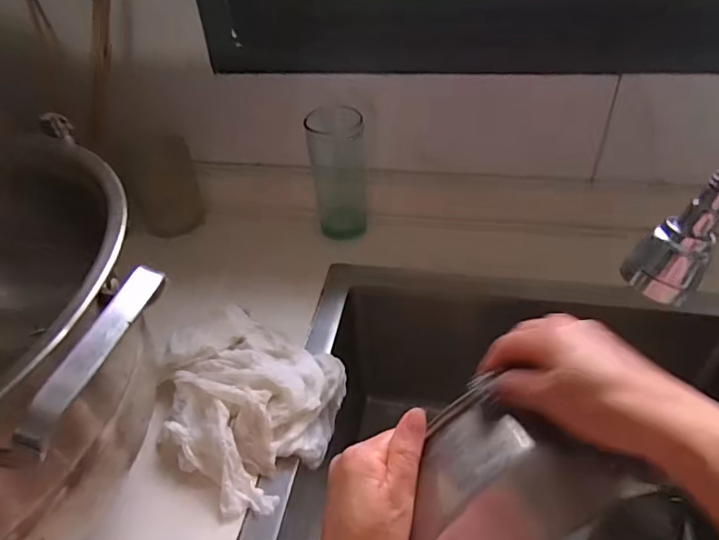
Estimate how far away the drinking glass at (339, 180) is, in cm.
55.9
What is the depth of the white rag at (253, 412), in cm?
41.5
